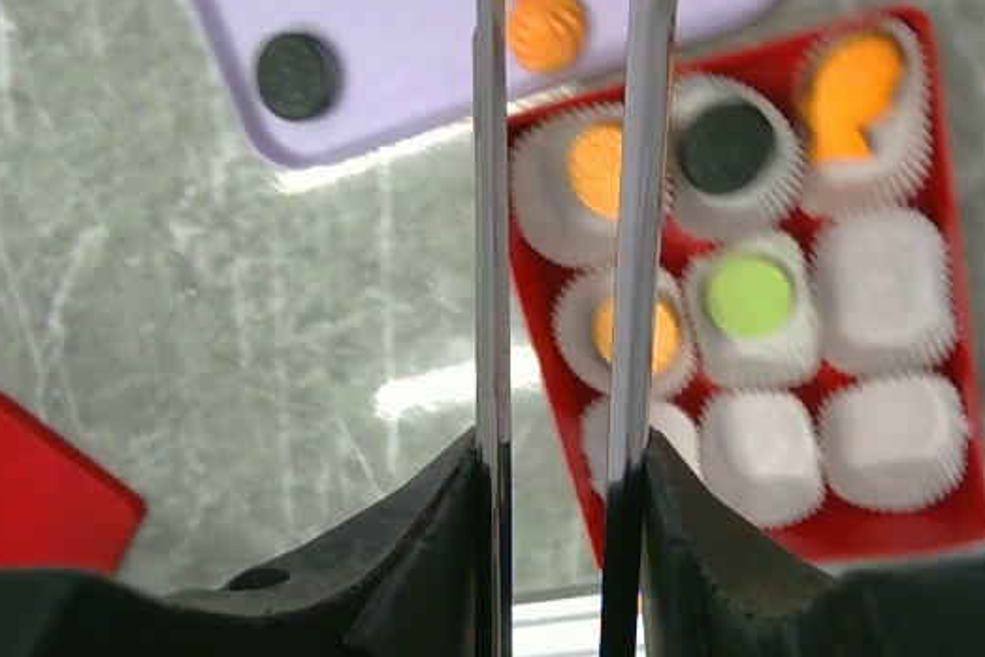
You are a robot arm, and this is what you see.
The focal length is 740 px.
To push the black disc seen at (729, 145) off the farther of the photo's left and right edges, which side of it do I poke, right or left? Right
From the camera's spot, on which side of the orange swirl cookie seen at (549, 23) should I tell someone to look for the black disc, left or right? Right
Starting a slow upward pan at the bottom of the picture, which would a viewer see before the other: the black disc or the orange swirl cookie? The black disc
